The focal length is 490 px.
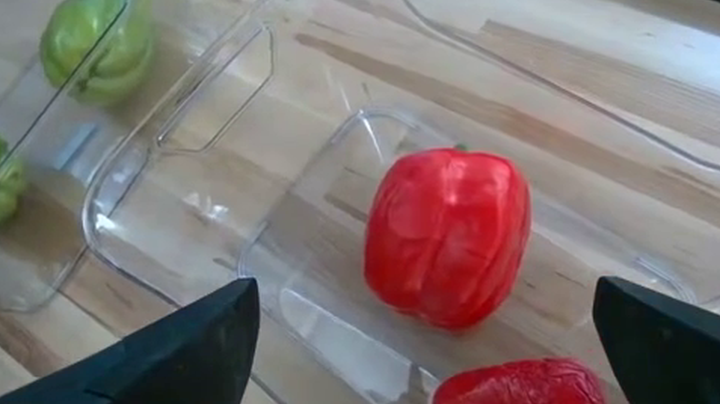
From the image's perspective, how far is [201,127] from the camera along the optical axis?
0.341 meters

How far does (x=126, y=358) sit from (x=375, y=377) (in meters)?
0.204

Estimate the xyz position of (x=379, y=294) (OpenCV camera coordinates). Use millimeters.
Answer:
(9, 41, 214)

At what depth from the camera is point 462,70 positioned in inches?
12.47

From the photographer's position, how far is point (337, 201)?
300 mm

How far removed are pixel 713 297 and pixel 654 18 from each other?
0.179 meters

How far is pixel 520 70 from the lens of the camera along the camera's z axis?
30.8 cm

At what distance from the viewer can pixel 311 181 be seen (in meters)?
0.308

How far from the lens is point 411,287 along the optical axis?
0.674ft

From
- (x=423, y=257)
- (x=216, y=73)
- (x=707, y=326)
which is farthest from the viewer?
(x=216, y=73)

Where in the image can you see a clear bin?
[350, 3]

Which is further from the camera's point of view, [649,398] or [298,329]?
[298,329]

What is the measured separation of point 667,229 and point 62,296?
14.16 inches

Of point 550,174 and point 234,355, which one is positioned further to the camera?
point 550,174

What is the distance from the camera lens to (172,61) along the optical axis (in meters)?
0.369

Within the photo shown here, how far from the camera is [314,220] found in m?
0.298

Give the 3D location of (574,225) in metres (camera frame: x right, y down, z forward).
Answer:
(0.120, 0.013, 0.265)

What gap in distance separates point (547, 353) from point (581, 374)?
55mm
